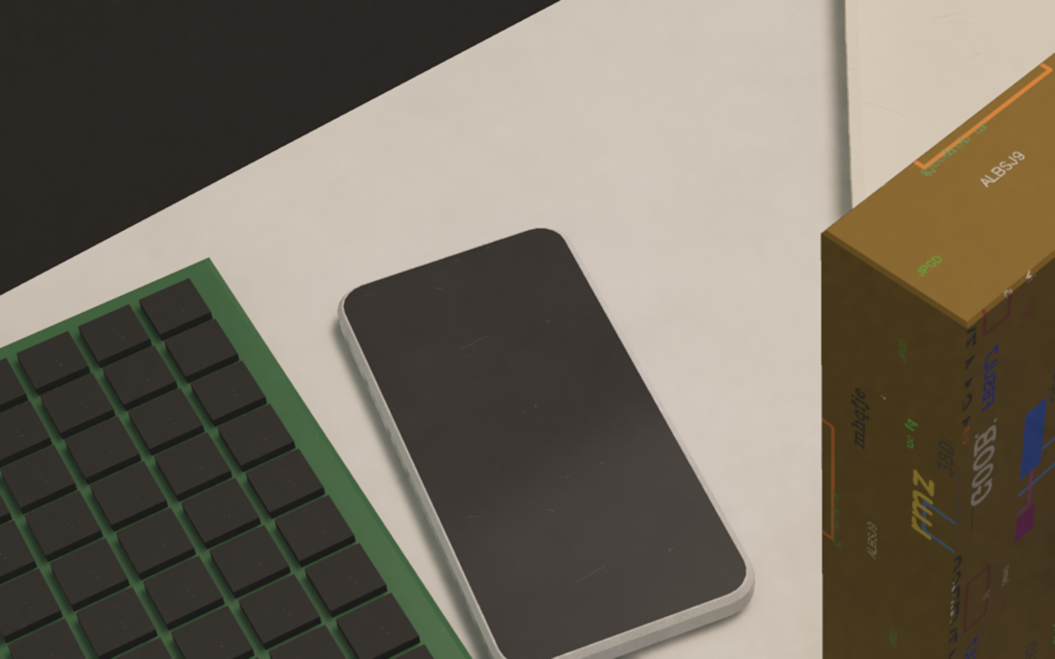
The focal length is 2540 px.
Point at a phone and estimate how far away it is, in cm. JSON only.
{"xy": [542, 453], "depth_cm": 69.1}
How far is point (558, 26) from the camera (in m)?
0.822
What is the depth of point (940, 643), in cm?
56.3
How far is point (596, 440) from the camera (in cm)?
69.2
